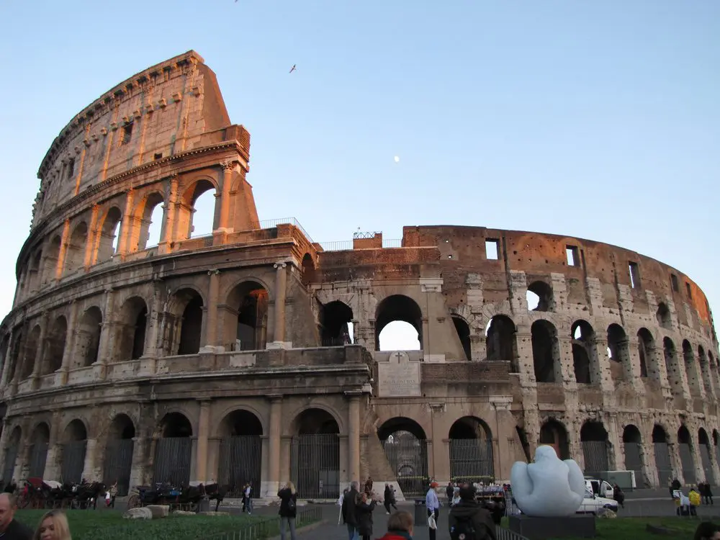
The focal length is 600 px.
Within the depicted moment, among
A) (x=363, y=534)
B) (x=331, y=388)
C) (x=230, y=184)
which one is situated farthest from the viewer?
(x=230, y=184)

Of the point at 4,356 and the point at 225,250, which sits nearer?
the point at 225,250

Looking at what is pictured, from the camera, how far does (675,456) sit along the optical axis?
2611 centimetres

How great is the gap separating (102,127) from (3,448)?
1461cm

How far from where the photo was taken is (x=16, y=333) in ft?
94.3

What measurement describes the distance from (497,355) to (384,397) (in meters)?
7.95

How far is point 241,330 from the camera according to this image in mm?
24719

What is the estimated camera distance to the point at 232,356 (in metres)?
19.8

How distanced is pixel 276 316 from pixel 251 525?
10.7m

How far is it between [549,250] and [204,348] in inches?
590

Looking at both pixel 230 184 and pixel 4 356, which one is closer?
pixel 230 184

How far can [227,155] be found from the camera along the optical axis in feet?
72.5

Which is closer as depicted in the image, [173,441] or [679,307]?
[173,441]

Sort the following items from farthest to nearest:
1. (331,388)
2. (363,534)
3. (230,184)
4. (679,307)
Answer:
(679,307)
(230,184)
(331,388)
(363,534)

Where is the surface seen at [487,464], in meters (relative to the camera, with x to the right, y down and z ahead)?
(4.30, 6.53, 20.06)

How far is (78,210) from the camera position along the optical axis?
26250mm

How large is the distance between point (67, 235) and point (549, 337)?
22.0 m

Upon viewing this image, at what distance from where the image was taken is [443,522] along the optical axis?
1402cm

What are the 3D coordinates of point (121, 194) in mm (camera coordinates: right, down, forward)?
(-9825, -3097, 24547)

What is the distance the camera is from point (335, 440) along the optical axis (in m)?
19.0

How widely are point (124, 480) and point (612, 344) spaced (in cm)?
2132

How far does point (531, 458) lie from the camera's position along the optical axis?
22.3m

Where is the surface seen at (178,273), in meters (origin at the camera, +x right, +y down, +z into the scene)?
(-6.47, 0.12, 21.30)
